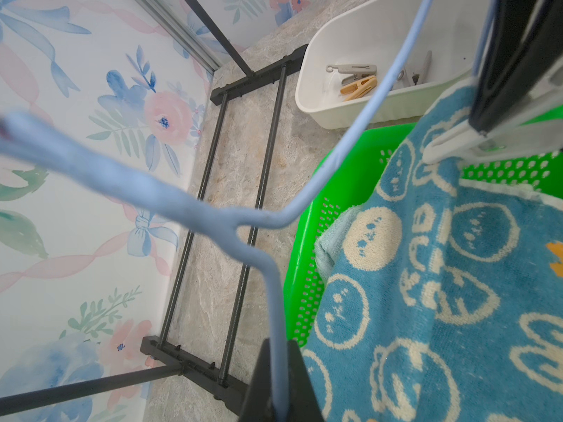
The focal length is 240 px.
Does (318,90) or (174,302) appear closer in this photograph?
(318,90)

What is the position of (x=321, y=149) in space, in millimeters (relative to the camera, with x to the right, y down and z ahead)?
(68, -97, 401)

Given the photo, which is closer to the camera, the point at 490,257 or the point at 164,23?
the point at 490,257

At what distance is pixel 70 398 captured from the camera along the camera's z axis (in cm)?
28.6

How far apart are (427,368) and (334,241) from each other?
11.6cm

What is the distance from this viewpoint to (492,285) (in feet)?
0.501

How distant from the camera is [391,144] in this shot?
9.21 inches

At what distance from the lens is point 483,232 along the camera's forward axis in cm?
17.2

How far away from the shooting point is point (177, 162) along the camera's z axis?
0.631m

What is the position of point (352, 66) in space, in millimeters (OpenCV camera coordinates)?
(115, -217, 382)

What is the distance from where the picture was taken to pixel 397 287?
143mm

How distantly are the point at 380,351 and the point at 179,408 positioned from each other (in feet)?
1.425

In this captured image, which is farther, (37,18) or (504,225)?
(37,18)

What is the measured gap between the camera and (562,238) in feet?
0.503

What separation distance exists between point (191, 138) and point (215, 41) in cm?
28.4

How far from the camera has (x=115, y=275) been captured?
487 mm

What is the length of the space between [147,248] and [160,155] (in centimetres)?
21.6
